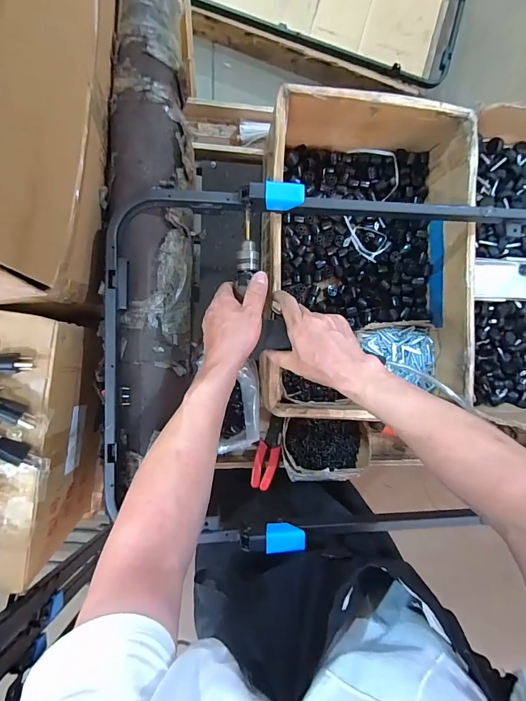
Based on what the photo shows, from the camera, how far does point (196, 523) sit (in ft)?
1.385

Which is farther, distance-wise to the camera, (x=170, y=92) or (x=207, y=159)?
(x=207, y=159)

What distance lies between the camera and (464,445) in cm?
39.6

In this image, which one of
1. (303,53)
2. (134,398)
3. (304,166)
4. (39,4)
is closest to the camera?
(39,4)

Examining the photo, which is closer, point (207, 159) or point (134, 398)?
point (134, 398)

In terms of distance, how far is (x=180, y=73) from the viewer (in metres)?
0.596

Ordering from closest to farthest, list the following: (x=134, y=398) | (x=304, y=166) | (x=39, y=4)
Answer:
(x=39, y=4) < (x=134, y=398) < (x=304, y=166)

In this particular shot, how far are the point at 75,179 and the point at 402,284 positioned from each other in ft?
1.945

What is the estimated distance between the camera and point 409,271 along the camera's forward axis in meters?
0.760

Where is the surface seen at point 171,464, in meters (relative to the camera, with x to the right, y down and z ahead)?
(-0.102, 0.126, 0.424)

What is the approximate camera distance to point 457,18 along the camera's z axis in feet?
4.753

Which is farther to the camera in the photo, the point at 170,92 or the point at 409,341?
the point at 409,341

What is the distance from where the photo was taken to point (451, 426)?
1.345 ft

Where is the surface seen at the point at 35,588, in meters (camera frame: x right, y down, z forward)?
(-0.304, 0.319, 0.511)

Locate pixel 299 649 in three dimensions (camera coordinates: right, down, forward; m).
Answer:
(0.030, 0.248, 0.317)

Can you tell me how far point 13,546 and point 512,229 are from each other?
2.786 ft

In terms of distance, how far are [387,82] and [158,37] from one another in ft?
3.873

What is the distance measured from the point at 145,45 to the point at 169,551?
677 mm

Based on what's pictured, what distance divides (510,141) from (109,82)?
0.777 meters

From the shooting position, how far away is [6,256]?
350mm

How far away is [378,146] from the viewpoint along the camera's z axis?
0.748 meters

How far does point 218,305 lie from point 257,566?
349 mm

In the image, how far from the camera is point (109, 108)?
565 millimetres
